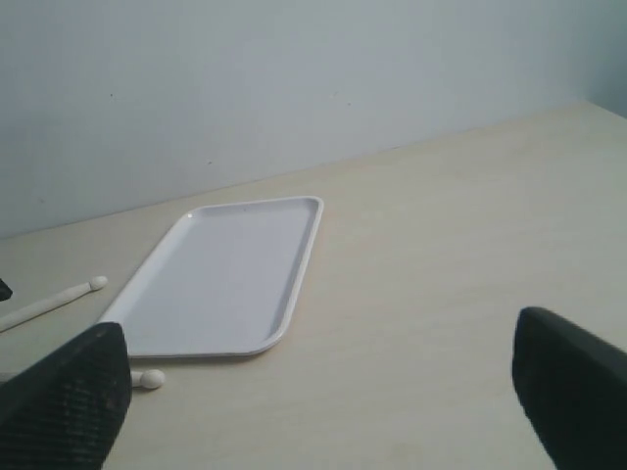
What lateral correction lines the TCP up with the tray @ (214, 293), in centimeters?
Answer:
Looks like 9.6 centimeters to the left.
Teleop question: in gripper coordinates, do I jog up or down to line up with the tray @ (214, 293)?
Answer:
Shift down.
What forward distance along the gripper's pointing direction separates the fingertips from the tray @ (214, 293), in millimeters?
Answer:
Around 329 millimeters forward.
